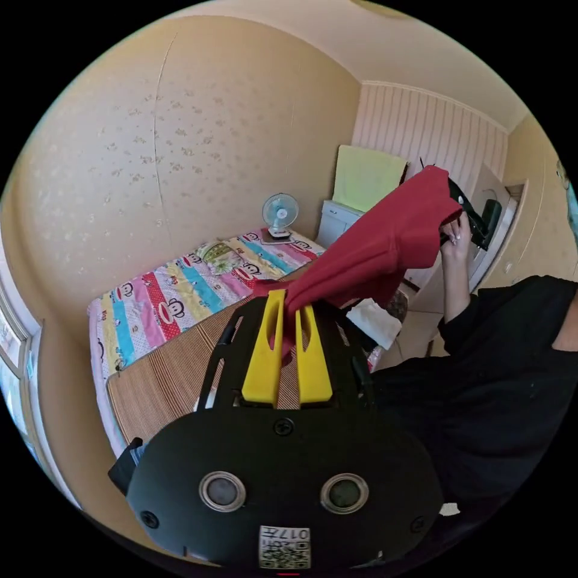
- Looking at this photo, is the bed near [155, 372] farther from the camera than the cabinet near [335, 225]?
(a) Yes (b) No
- (b) No
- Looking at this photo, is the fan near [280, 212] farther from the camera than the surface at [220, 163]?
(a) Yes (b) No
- (a) Yes
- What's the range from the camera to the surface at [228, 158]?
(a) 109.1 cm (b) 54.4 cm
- (a) 109.1 cm
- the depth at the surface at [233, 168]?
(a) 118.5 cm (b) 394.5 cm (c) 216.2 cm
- (a) 118.5 cm
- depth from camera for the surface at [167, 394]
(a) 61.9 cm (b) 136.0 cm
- (a) 61.9 cm
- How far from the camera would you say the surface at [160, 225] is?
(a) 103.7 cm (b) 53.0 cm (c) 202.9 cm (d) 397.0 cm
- (a) 103.7 cm
